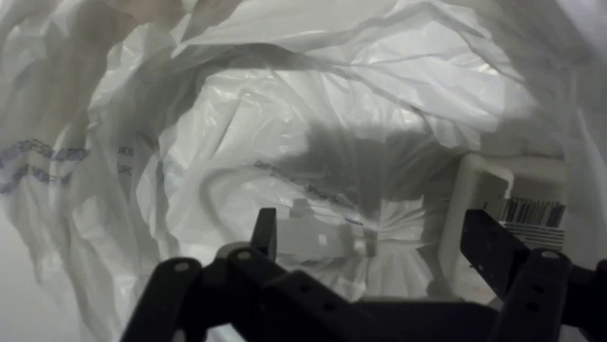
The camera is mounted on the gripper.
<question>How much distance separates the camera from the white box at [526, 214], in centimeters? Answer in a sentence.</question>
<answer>The distance from the camera to the white box at [526, 214] comes out to 16.1 cm.</answer>
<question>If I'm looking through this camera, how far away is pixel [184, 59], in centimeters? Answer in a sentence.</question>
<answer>In camera coordinates, pixel [184, 59] has a depth of 18.2 cm.</answer>
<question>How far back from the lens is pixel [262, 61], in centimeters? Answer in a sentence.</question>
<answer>Pixel [262, 61] has a depth from the camera of 18.7 cm.</answer>
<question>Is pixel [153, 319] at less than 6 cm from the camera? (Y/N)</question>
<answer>N</answer>
